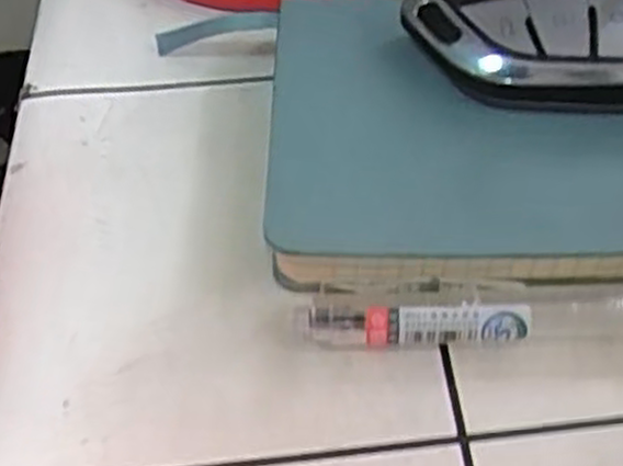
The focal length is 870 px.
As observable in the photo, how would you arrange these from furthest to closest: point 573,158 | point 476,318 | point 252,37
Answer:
point 252,37
point 573,158
point 476,318

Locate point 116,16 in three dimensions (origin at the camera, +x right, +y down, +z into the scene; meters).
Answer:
(-0.059, -0.066, 0.273)

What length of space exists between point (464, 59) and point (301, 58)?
0.050 m

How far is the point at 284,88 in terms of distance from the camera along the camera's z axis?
0.800 feet

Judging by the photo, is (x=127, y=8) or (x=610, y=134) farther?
(x=127, y=8)

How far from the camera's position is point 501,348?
0.183 metres

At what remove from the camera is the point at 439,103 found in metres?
0.220

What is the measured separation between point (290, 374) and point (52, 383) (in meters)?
0.051

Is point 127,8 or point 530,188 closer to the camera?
point 530,188

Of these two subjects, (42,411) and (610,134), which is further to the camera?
(610,134)

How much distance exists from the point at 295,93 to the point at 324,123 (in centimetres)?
1.6

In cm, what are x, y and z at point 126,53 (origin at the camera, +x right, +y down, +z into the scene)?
(-5.4, -5.2, 26.0)

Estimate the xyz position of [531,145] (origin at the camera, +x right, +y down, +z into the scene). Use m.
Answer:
(0.053, -0.021, 0.207)

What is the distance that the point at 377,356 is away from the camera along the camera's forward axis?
185 mm

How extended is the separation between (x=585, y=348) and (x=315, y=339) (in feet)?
0.192

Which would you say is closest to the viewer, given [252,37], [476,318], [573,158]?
[476,318]

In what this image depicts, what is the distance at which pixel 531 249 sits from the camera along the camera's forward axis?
189mm

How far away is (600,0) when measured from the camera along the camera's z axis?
215mm

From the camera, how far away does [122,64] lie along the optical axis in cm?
25.7

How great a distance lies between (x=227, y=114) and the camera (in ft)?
0.812

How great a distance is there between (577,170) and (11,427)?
0.137m

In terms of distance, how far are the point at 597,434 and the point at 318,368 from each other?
0.194 feet

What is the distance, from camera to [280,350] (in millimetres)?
188
